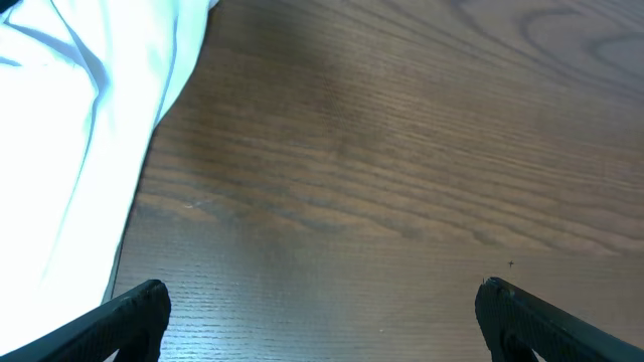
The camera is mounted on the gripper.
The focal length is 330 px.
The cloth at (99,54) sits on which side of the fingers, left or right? left
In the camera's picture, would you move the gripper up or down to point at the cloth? up
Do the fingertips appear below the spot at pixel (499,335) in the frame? no
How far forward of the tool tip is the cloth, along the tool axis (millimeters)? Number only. 156
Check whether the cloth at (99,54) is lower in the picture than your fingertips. no
